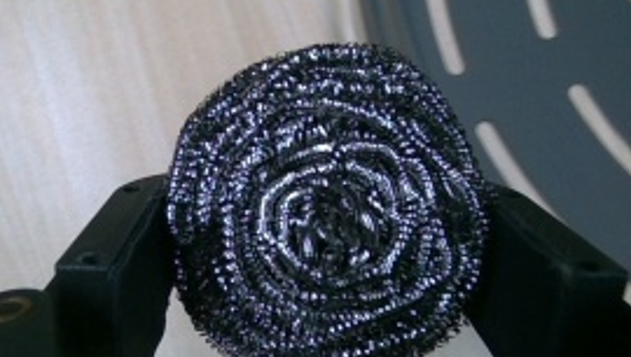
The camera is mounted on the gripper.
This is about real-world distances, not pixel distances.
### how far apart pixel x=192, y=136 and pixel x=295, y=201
I get 2.1 cm.

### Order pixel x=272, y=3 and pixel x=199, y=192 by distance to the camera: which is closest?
Pixel x=199, y=192, it seems.

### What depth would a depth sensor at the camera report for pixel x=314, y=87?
7.2 cm, roughly.

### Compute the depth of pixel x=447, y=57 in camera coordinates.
Estimated at 20.5 cm.

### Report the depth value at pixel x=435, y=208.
Estimated at 7.0 cm.

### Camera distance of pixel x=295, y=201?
6.9 cm.

